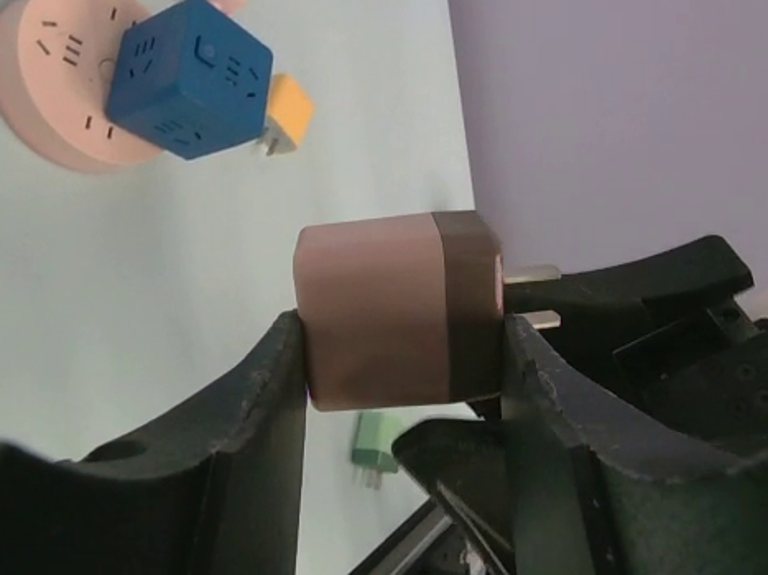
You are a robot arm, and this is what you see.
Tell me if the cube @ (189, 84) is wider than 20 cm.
nope
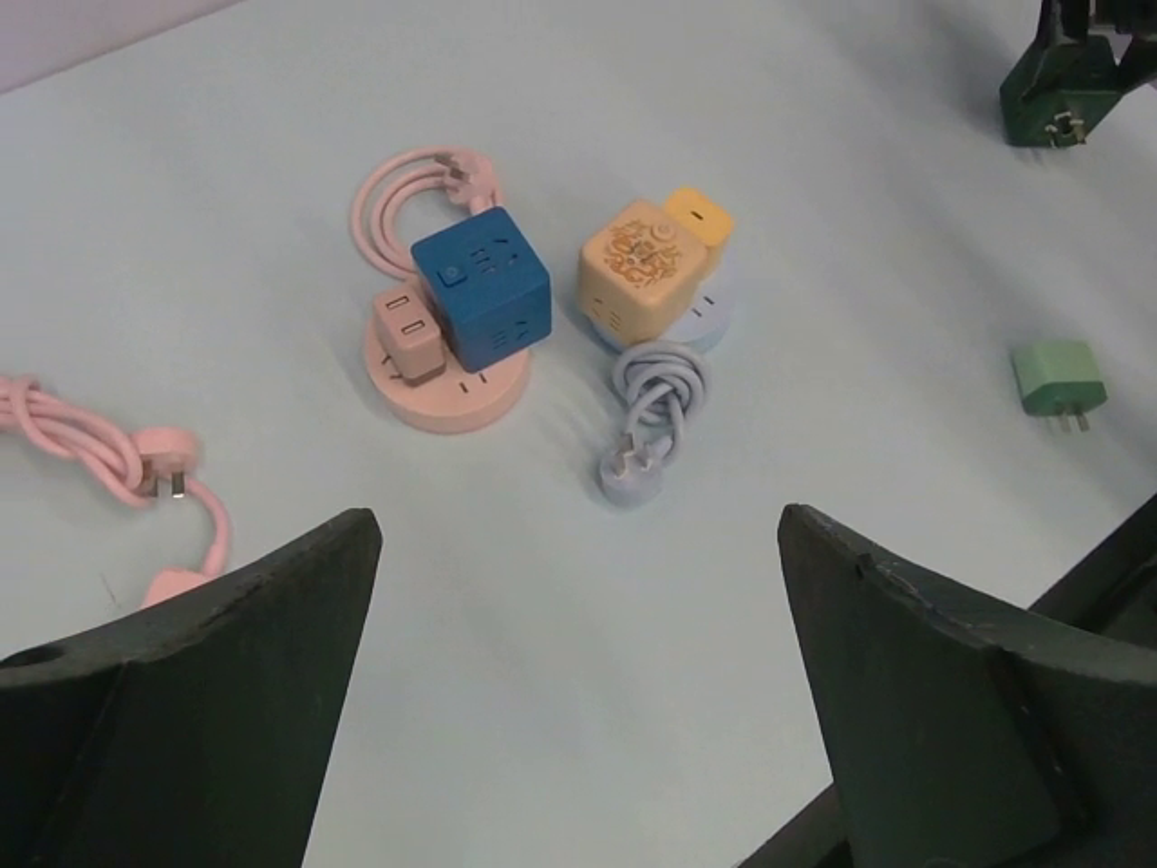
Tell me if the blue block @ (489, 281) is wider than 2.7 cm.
yep
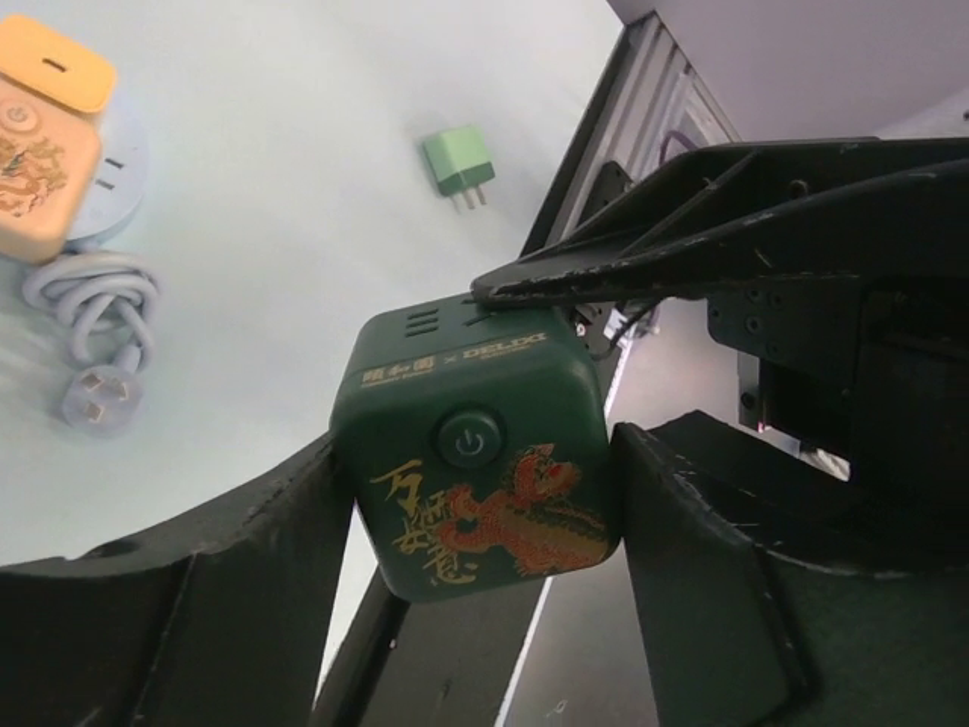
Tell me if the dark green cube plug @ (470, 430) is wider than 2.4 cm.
yep
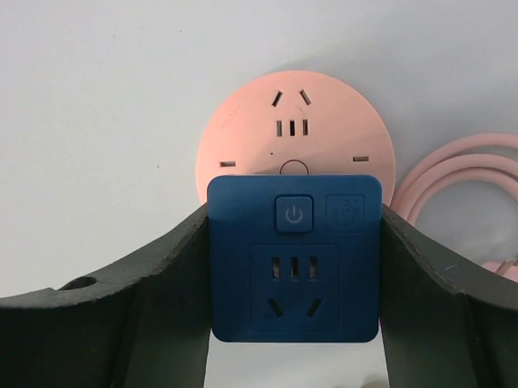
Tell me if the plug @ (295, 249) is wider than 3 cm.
yep
